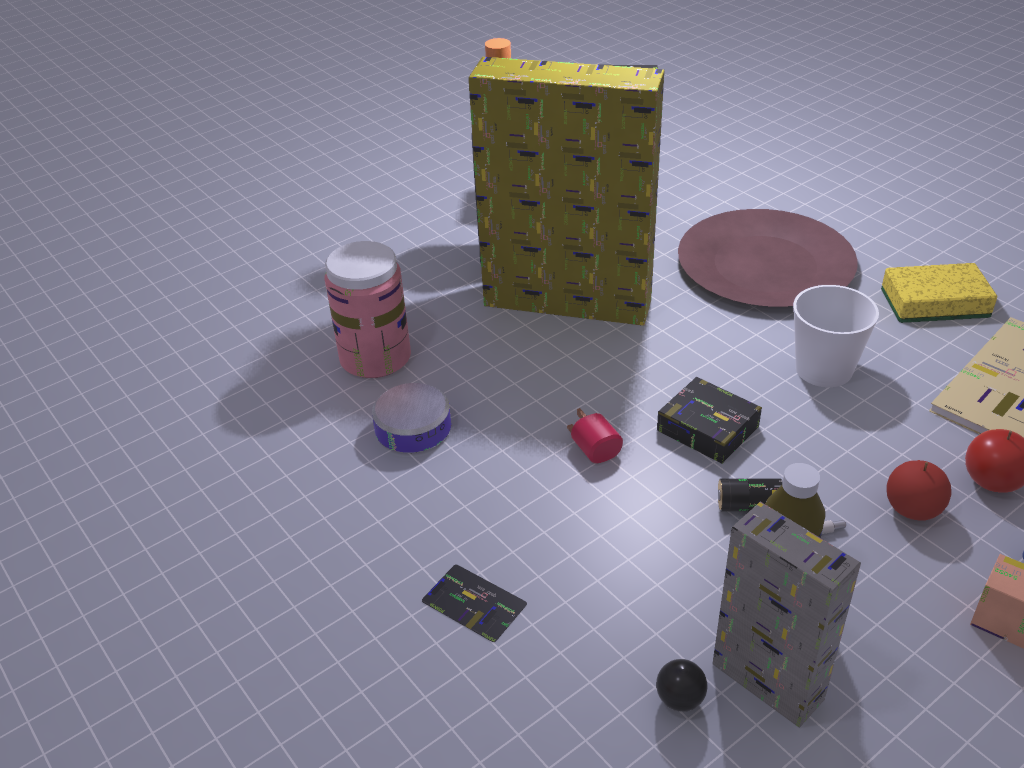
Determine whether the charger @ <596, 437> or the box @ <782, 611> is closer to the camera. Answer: the box
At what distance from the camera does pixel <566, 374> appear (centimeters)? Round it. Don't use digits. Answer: one hundred twenty-five centimetres
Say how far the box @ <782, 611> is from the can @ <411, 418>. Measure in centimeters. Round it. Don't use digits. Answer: forty-seven centimetres
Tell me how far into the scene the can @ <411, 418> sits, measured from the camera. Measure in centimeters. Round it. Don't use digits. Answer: one hundred fifteen centimetres
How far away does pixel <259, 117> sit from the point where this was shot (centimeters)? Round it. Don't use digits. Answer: one hundred seventy-nine centimetres
